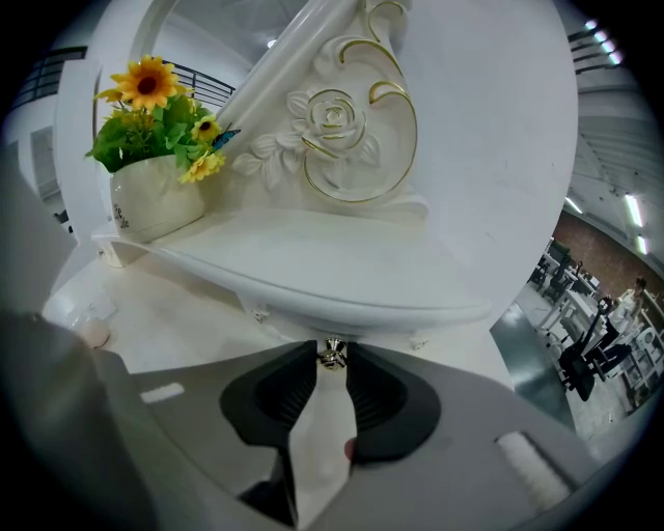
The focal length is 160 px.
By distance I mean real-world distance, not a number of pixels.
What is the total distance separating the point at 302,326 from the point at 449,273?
0.113 meters

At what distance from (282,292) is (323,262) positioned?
3.1 cm

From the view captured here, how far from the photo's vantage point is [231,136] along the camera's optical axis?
12.3 cm

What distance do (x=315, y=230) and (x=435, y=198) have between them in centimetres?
14.5

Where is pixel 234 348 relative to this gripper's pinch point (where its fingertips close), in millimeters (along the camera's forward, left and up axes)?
(22, 88, -30)

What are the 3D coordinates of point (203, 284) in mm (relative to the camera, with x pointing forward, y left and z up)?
(184, 180, -28)

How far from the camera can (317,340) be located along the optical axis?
0.110 metres

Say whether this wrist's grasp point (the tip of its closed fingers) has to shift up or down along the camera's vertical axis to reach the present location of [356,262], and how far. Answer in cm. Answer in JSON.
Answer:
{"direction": "up", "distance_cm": 5.4}

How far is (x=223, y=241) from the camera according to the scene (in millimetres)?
109

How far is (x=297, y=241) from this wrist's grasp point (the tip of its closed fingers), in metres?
0.074

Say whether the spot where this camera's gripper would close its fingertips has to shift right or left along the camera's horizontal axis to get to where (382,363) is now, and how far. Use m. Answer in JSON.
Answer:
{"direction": "right", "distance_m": 0.033}

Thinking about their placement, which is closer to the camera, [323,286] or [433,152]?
[323,286]

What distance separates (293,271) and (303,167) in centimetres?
13.1

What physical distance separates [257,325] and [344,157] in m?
0.196

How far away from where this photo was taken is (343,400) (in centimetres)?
10.5

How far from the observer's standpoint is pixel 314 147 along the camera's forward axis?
12.9cm

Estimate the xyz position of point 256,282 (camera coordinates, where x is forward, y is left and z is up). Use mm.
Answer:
(76, 39, -9)

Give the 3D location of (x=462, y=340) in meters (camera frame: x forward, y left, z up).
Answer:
(0.144, -0.155, -0.091)

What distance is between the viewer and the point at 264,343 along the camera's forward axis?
0.138 meters

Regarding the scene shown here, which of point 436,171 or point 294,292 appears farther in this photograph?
point 436,171

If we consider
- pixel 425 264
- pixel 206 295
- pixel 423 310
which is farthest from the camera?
pixel 206 295

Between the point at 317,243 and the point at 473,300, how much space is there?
0.379 feet

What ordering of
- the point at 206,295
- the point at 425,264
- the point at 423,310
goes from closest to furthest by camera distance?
1. the point at 423,310
2. the point at 425,264
3. the point at 206,295

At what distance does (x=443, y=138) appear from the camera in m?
0.121

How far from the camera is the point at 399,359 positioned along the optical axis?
2.96 inches

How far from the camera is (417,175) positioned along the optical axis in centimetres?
14.5

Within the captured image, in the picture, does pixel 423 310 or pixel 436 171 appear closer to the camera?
pixel 423 310
